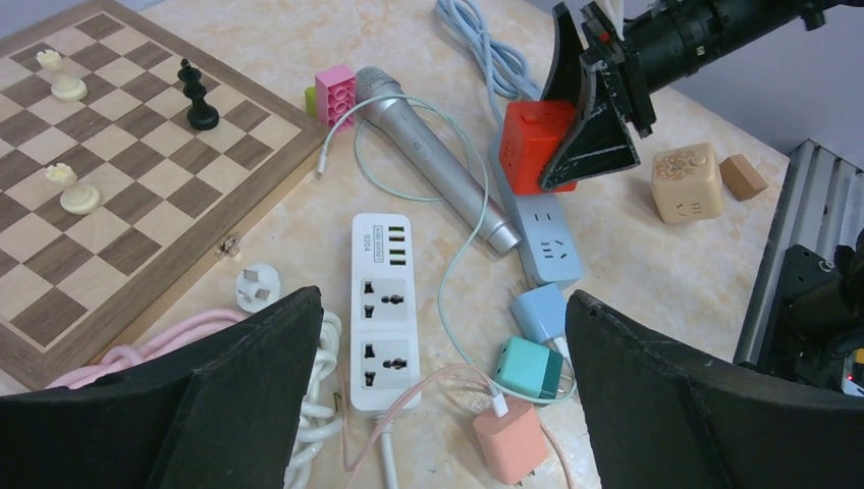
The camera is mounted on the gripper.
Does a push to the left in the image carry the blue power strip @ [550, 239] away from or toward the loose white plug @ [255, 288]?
Toward

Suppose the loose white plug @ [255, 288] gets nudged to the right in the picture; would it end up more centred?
Yes

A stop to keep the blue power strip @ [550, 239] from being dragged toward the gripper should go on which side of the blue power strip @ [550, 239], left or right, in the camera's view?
Left

